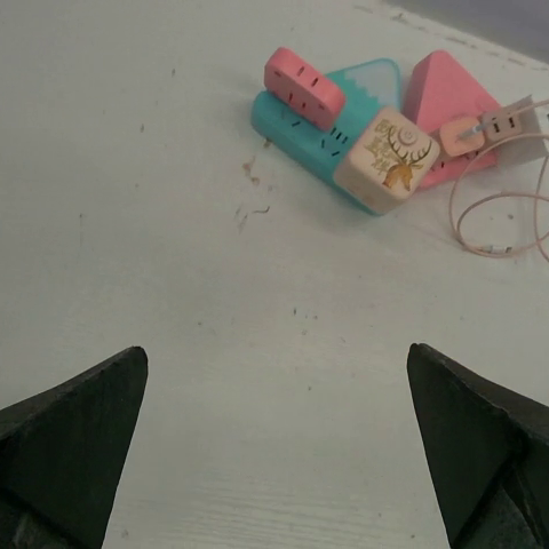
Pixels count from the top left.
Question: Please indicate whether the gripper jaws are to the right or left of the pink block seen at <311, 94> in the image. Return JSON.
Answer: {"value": "left"}

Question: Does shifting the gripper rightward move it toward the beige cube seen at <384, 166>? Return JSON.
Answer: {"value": true}

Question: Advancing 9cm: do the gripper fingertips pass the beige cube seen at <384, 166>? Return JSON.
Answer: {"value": false}

